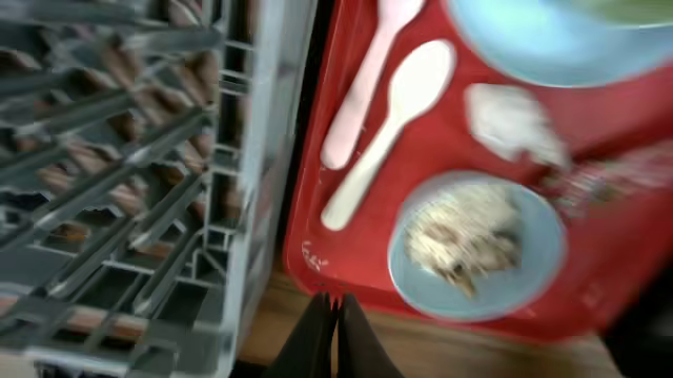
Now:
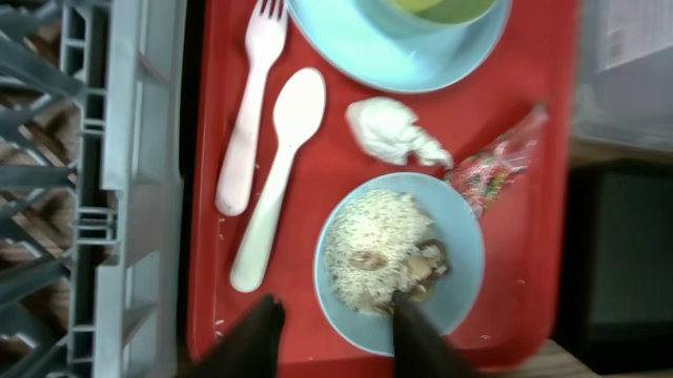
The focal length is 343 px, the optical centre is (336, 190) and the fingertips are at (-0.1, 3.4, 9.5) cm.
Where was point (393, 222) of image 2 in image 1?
[479, 207]
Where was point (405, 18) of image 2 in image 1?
out of view
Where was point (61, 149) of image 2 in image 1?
[202, 85]
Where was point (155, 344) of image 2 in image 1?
[261, 263]
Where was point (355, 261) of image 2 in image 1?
[431, 231]
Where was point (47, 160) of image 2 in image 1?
[192, 97]
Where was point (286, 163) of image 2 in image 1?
[391, 134]
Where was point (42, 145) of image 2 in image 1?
[188, 81]
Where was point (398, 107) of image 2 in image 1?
[522, 104]
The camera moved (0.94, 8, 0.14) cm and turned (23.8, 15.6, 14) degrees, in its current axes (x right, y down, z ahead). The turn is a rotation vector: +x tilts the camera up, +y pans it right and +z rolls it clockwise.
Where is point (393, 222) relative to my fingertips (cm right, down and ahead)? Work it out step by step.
Same point in image 1: (479, 207)
Lens distortion: small
Without the rotation = (479, 207) rotated by (-23.8, -15.6, -14) degrees = (403, 328)
Shift in y = 328 − 222 = 106 px
Pixels from centre = 328 − 190 = 138 px
Depth = (focal length × move down − pixels from centre × move ahead) ÷ shift = (343 × 8 − 138 × 0.14) ÷ 106 = (2744 − 19.32) ÷ 106 = 2724.68 ÷ 106 = 25.7 cm
Right of the camera = (x − centre x) × depth ÷ focal length = (393 − 336) × 25.7 ÷ 343 = 4.3 cm
Down from the camera = (y − centre y) × depth ÷ focal length = (222 − 190) × 25.7 ÷ 343 = 2.4 cm
Offset = (right, down, depth) − fingertips = (4.3, 2.4, 25.7) − (-0.1, 3.4, 9.5) = (4.4, -1.0, 16.2) cm
Between the fingers? no
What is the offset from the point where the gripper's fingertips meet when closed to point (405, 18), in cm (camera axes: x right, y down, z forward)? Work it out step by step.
Same point in image 1: out of view, so can't triangulate
Depth ≈ 22.5 cm
Right of the camera = (x − centre x) × depth ÷ focal length = (405 − 336) × 22.5 ÷ 343 = 4.5 cm
Down from the camera = (y − centre y) × depth ÷ focal length = (18 − 190) × 22.5 ÷ 343 = -11.3 cm
Offset = (right, down, depth) − fingertips = (4.5, -11.3, 22.5) − (-0.1, 3.4, 9.5) = (4.6, -14.7, 13.0) cm
Between the fingers? no
